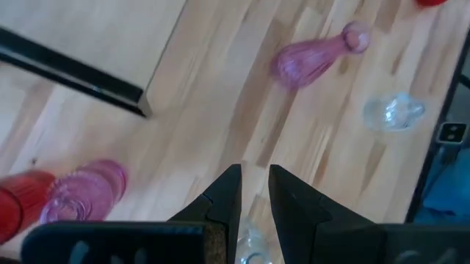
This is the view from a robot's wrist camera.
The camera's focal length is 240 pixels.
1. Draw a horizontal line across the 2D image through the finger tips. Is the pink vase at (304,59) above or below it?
The pink vase at (304,59) appears above the finger tips in the 2D image.
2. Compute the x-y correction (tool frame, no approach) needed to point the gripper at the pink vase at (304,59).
3.2 inches right and 1.6 inches up should do it.
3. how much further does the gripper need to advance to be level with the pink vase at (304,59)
The pink vase at (304,59): 9.4 inches.
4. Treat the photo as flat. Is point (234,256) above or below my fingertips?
Point (234,256) appears below the fingertips in the photo.
